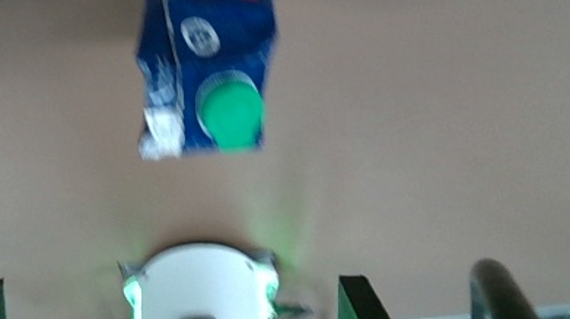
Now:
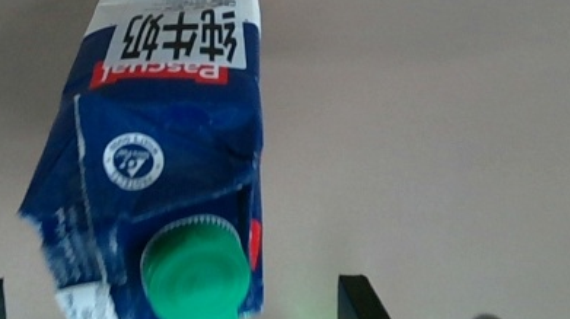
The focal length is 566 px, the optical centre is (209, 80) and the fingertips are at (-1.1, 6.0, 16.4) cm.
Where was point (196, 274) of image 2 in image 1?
[234, 107]
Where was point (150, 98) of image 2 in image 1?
[209, 1]
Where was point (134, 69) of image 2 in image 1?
out of view
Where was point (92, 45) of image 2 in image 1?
out of view
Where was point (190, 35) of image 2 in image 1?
out of view
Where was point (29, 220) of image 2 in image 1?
[142, 64]
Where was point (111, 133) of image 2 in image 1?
[187, 19]
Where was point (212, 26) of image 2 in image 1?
out of view
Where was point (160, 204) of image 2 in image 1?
[218, 64]
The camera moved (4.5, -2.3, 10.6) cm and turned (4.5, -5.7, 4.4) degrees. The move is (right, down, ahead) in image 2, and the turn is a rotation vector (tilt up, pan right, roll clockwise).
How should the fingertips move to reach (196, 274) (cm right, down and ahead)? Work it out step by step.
Same point in image 1: (234, 107)
Lens distortion: small
Corrected for the turn = (234, 107) rotated by (-4.5, 5.7, -4.4) degrees = (295, 148)
Disparity in y = 148 - 274 = -126 px
Pixels from centre = 148 - 80 = 68 px
Depth = (focal length * move down - pixels from centre * move ahead) / disparity = (566 * (-2.3) - 68 * 10.6) / (-126) = (-1301.8 - 720.8) / (-126) = -2022.6 / (-126) = 16.1 cm
Right of the camera = (x - centre x) * depth / focal length = (196 - 209) * 16.1 / 566 = -0.4 cm
Down from the camera = (y - centre y) * depth / focal length = (274 - 80) * 16.1 / 566 = 5.5 cm
Offset = (right, down, depth) - fingertips = (-0.4, 5.5, 16.1) - (-1.1, 6.0, 16.4) = (0.7, -0.5, -0.3) cm
Between the fingers? yes
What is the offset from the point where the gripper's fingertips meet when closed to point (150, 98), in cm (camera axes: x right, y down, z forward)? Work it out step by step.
Same point in image 1: (209, 1)
Lens distortion: small
Corrected for the turn = (209, 1) rotated by (-4.5, 5.7, -4.4) degrees = (261, 44)
Disparity in x = 261 - 150 = 111 px
Pixels from centre = 261 - 209 = 52 px
Depth = (focal length * move right - pixels from centre * move ahead) / disparity = (566 * 4.5 - 52 * 10.6) / 111 = (2547 - 551.2) / 111 = 1995.8 / 111 = 18.0 cm
Right of the camera = (x - centre x) * depth / focal length = (150 - 209) * 18.0 / 566 = -1.9 cm
Down from the camera = (y - centre y) * depth / focal length = (98 - 80) * 18.0 / 566 = 0.6 cm
Offset = (right, down, depth) - fingertips = (-1.9, 0.6, 18.0) - (-1.1, 6.0, 16.4) = (-0.8, -5.4, 1.6) cm
Between the fingers? no
